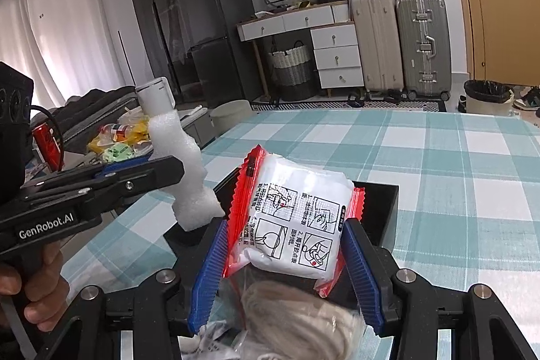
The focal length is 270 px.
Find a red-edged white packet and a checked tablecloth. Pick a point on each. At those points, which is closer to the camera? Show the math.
Red-edged white packet: at (294, 223), depth ≈ 11.1 cm
Checked tablecloth: at (469, 170), depth ≈ 31.0 cm
Compare the depths: 11.1 < 31.0
Closer to the camera: red-edged white packet
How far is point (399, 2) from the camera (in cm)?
143.8
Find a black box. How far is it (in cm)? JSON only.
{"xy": [377, 205], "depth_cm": 21.8}
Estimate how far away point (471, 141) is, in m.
0.37
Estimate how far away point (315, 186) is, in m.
0.12
